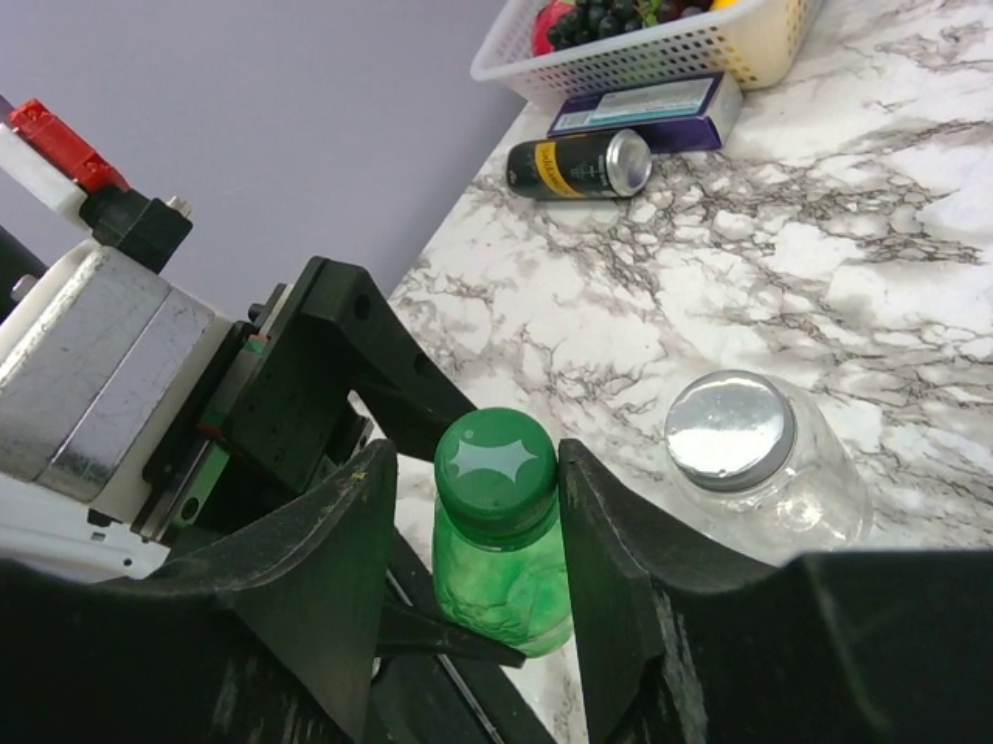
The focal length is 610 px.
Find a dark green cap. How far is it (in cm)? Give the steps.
Pixel: (494, 458)
Opposite edges: (495, 408), (495, 541)
Apparent size = 541 - 408 = 133 px
Physical size ≈ 3.2 cm
Distance = focal length * physical size / apparent size = 610 * 3.2 / 133 = 14.7 cm
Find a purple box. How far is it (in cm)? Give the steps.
Pixel: (680, 115)
Opposite edges: (640, 89), (650, 147)
Apparent size = sqrt((650 - 640)^2 + (147 - 89)^2) = 59 px
Physical size ≈ 5.3 cm
Distance = focal length * physical size / apparent size = 610 * 5.3 / 59 = 54.8 cm
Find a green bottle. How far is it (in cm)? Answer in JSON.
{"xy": [501, 585], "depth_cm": 17.2}
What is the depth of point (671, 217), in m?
0.513
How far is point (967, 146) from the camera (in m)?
0.379
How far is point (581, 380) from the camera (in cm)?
49.4
